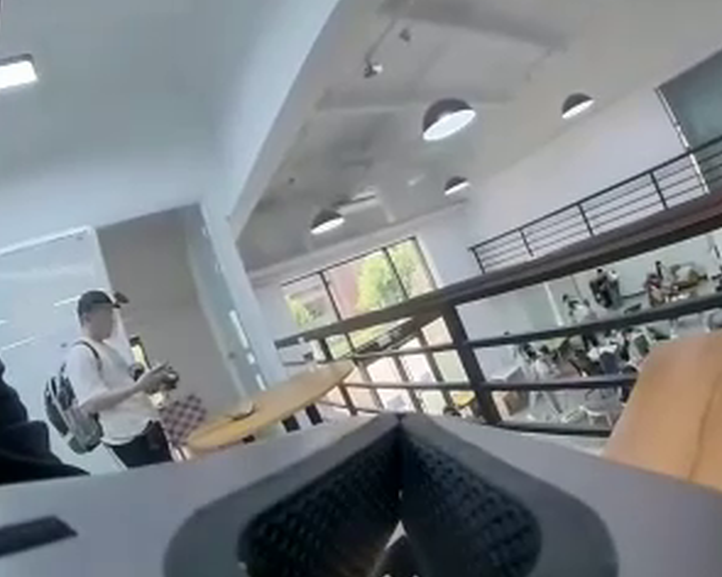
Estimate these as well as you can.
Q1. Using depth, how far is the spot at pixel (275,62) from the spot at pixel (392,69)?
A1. approximately 3.03 m

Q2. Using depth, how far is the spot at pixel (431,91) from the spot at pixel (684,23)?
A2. approximately 4.17 m

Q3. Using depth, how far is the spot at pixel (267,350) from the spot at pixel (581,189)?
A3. approximately 5.79 m

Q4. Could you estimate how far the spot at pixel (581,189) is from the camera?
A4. approximately 5.68 m

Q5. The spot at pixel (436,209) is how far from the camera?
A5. approximately 6.96 m

